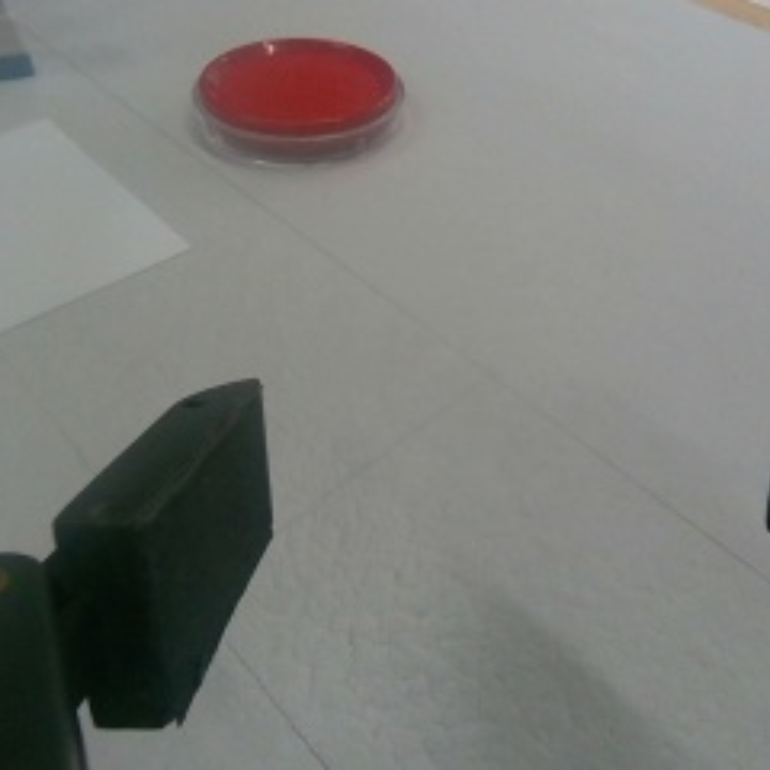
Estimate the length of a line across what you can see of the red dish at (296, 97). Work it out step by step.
Physical size ≈ 7.4 cm
Edge pixels: (197, 99), (399, 99)
Apparent size = 399 - 197 = 202 px
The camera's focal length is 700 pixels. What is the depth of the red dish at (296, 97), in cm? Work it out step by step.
Distance from the camera = focal length · physical size / apparent size = 700 · 7.4 / 202 = 25.6 cm
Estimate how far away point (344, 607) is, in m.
0.142
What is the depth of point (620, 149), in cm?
27.5
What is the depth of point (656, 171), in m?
0.266
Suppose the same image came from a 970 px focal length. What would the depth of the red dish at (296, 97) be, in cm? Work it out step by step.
Distance from the camera = focal length · physical size / apparent size = 970 · 7.4 / 202 = 35.5 cm
